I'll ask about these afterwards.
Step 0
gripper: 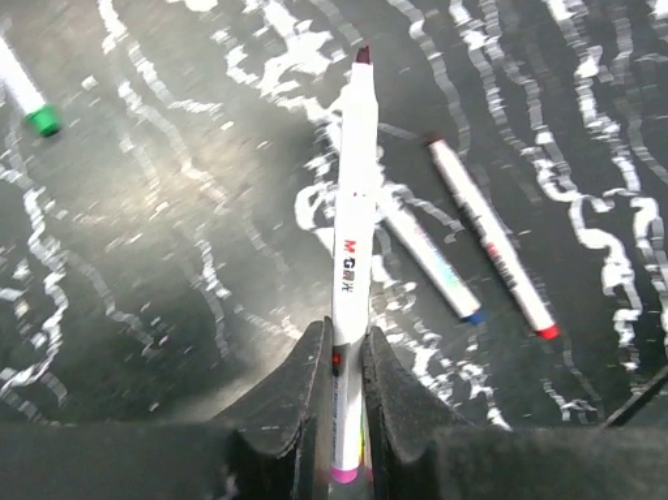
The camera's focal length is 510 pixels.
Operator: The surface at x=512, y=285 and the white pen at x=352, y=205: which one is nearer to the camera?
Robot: From the camera's viewpoint, the closer of the surface at x=512, y=285 and the white pen at x=352, y=205 is the white pen at x=352, y=205.
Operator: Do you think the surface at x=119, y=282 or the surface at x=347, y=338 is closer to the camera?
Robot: Depth-wise, of the surface at x=119, y=282 and the surface at x=347, y=338, the nearer is the surface at x=347, y=338.
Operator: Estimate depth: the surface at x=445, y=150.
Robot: Seen from the camera, the surface at x=445, y=150 lies at a depth of 27 centimeters.
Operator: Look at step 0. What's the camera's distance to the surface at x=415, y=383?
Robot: Relative to the camera, the surface at x=415, y=383 sits at a depth of 10 centimeters.
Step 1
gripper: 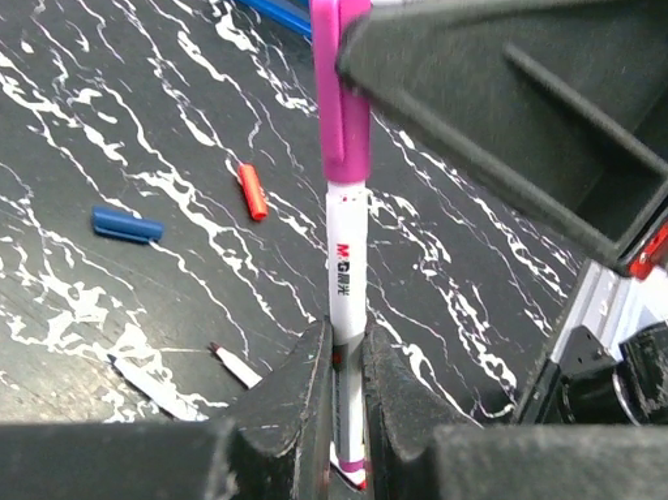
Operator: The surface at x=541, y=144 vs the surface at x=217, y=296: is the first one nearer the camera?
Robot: Yes
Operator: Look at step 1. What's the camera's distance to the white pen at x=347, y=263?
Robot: Seen from the camera, the white pen at x=347, y=263 lies at a depth of 13 centimeters.
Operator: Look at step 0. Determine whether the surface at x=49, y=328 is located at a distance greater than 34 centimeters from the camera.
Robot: No
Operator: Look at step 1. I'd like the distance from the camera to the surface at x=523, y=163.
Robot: The distance from the camera to the surface at x=523, y=163 is 12 centimeters.
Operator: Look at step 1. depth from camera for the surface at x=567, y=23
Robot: Judging by eye, the surface at x=567, y=23 is 11 centimeters from the camera.
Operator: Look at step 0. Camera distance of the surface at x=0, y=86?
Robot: The estimated depth of the surface at x=0, y=86 from the camera is 21 centimeters.
